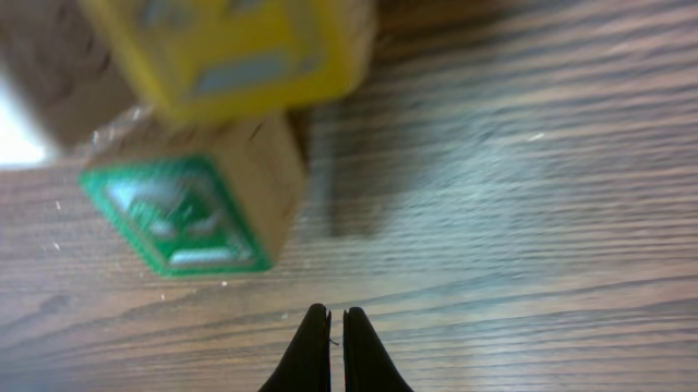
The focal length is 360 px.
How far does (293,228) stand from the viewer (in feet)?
0.353

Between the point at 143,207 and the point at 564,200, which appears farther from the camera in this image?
the point at 564,200

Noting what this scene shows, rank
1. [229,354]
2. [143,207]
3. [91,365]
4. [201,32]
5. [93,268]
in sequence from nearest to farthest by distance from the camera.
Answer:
1. [201,32]
2. [143,207]
3. [93,268]
4. [229,354]
5. [91,365]

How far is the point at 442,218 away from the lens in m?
0.097

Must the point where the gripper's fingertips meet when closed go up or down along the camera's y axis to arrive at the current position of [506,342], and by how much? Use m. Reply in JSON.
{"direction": "down", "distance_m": 0.020}

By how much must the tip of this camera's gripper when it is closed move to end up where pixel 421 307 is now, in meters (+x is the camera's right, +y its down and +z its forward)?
(0.027, 0.005, 0.029)

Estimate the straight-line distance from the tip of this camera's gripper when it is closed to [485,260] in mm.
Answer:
46

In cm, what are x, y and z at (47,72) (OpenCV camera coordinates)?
(-5.1, -2.1, 6.0)

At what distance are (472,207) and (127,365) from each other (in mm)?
205

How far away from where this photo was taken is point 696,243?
91 millimetres

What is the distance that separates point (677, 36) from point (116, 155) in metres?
0.104

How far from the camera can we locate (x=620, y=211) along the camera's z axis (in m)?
0.088

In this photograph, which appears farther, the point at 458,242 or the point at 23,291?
the point at 23,291

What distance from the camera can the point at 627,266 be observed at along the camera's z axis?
3.91 inches

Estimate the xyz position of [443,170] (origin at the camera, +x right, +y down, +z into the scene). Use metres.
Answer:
(0.024, -0.006, 0.088)

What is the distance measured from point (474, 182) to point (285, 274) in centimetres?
7.1

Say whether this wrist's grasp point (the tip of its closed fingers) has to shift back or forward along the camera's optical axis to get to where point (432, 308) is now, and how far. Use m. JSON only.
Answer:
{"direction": "forward", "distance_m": 0.029}

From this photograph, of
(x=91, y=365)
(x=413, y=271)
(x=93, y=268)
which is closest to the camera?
(x=413, y=271)

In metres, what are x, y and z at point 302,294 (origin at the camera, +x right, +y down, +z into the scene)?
(-0.016, 0.036, 0.129)

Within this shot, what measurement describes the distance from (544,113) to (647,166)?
2.8 centimetres

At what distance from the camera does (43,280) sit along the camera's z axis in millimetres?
147

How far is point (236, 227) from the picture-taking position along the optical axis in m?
0.066

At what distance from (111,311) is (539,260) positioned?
17.3 centimetres

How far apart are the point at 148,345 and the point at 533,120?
19.2cm

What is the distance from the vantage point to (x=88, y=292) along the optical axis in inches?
5.86

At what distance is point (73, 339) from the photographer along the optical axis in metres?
0.181

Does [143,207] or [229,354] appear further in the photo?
[229,354]
